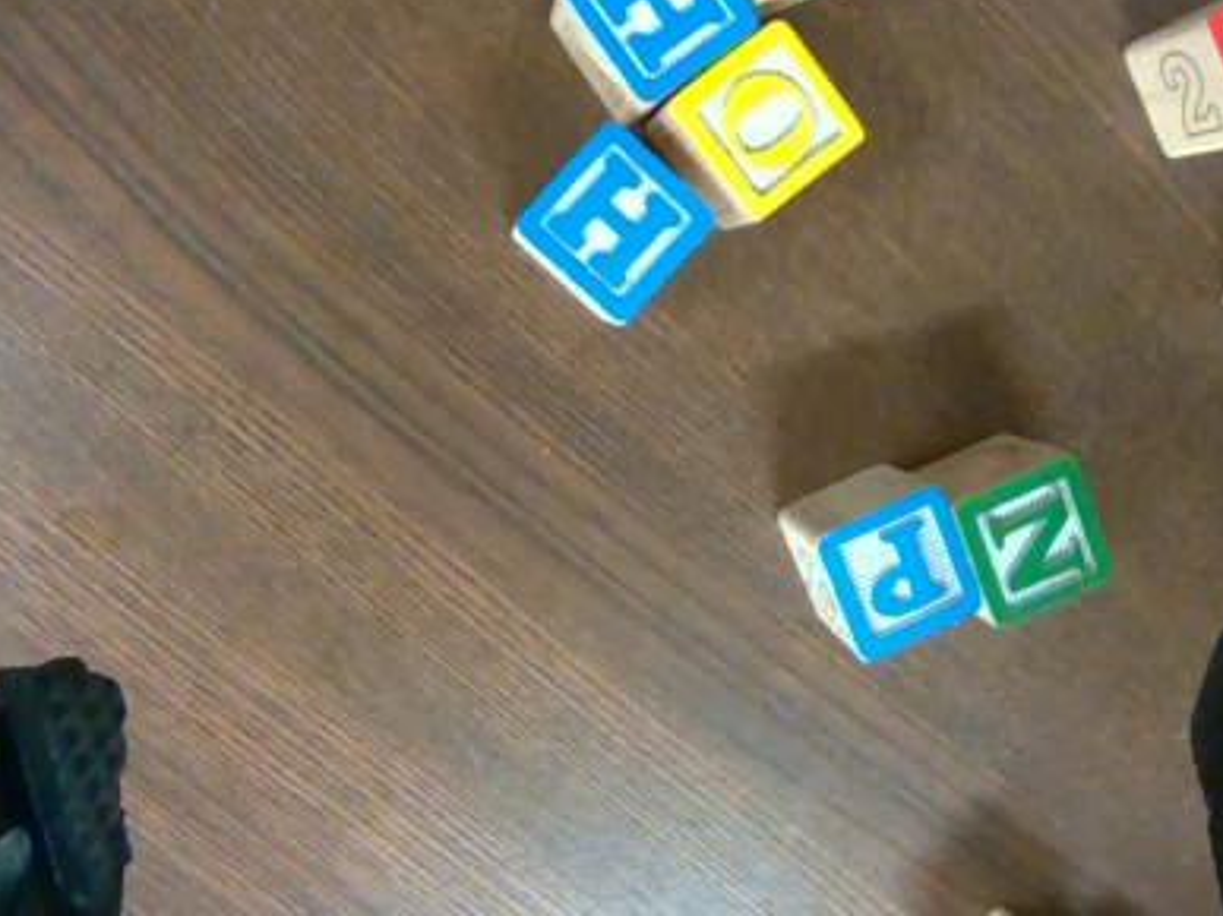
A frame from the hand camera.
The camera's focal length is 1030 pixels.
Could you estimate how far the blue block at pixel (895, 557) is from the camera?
8.5 inches.
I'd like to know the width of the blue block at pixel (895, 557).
1.1 inches.
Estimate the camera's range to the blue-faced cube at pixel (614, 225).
8.1 inches.
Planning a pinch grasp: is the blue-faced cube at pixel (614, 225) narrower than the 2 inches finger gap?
Yes.
